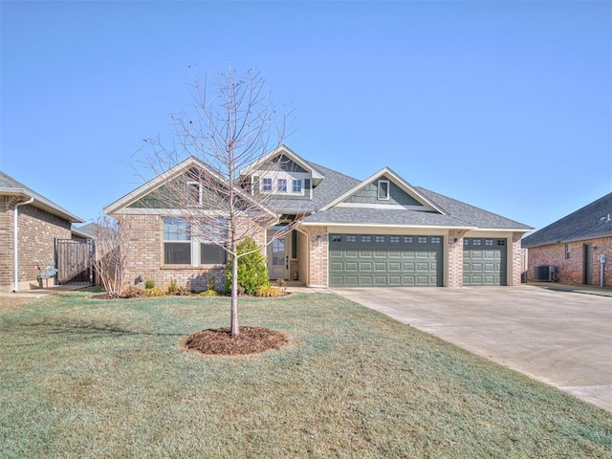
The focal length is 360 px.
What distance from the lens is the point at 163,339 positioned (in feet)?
20.7

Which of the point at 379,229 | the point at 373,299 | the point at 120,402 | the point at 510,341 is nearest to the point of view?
the point at 120,402

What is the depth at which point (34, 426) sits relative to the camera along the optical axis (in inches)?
134

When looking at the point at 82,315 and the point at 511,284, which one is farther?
the point at 511,284

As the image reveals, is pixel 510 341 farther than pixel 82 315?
No

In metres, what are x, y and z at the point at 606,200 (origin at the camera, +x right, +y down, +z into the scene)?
(19.76, -1.92, 23.47)

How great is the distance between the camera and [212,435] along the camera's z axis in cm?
329

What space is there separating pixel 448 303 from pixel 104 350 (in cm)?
975

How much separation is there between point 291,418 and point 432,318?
6.20m

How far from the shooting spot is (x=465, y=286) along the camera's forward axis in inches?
685

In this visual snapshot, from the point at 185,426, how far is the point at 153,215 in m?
10.6

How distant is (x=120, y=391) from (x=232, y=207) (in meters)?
3.06

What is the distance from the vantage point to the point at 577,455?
3119 mm

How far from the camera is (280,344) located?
6.00 metres

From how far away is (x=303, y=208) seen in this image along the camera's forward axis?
16.9 m

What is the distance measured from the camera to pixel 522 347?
254 inches

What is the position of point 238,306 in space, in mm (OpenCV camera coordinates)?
(-1808, 2064, 9578)

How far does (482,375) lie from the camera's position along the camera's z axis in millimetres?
4863

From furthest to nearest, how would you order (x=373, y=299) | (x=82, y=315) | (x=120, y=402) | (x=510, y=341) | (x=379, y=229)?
(x=379, y=229)
(x=373, y=299)
(x=82, y=315)
(x=510, y=341)
(x=120, y=402)

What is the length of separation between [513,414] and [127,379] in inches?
179

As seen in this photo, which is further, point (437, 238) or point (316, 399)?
point (437, 238)

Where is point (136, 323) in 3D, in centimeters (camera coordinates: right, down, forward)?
(-362, 201, 762)

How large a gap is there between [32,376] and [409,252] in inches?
575
